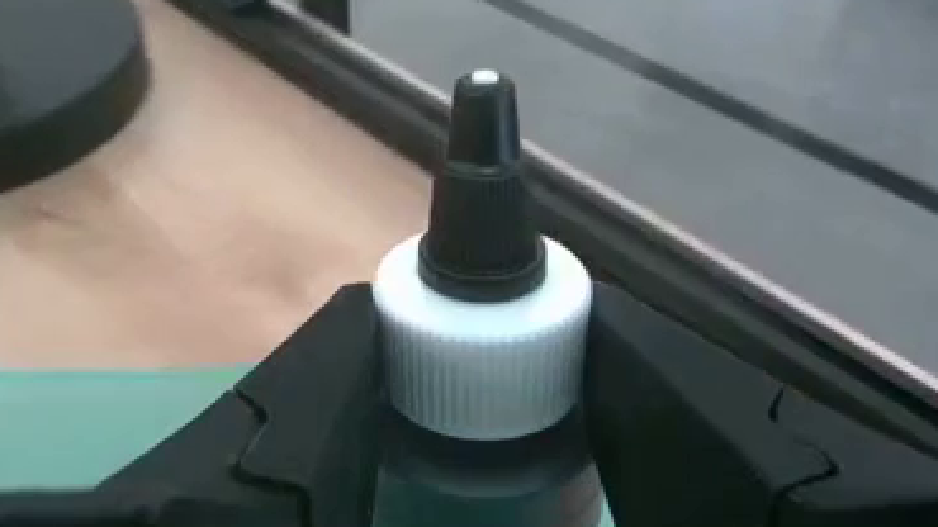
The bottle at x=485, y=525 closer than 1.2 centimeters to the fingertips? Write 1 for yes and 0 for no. 0
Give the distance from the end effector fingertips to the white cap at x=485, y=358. 0.018 meters.
